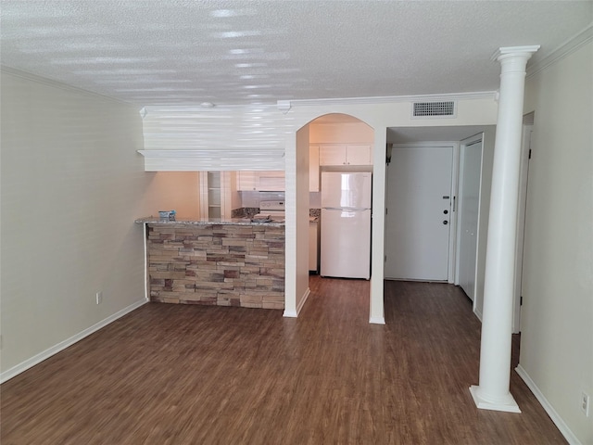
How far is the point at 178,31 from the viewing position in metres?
2.26

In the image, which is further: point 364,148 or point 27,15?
point 364,148

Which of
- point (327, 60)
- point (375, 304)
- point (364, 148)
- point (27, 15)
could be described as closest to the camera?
point (27, 15)

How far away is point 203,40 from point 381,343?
9.53ft

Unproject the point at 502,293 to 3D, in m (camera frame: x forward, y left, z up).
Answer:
(2.57, -1.35, -0.46)

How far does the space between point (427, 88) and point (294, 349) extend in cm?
264

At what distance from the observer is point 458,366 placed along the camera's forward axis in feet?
10.5

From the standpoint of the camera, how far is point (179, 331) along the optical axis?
12.9 ft

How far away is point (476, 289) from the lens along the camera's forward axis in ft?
14.6

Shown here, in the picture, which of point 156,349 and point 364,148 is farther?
point 364,148

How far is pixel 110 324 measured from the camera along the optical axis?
409cm

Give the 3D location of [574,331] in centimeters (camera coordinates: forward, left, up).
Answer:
(225, -158, -62)

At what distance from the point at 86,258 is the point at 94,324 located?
26.8 inches

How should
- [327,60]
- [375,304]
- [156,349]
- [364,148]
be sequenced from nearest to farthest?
[327,60], [156,349], [375,304], [364,148]

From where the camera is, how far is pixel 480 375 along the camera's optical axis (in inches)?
107

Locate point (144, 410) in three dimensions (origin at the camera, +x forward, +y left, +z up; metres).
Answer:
(2.59, 1.00, -1.23)

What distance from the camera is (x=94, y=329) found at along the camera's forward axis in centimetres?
389

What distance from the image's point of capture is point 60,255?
3.43 meters

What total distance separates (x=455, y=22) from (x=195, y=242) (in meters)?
3.58

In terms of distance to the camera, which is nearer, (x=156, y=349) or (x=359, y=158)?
(x=156, y=349)

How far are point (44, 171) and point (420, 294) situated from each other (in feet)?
14.6

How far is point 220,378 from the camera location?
3002mm

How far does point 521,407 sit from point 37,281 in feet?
12.2
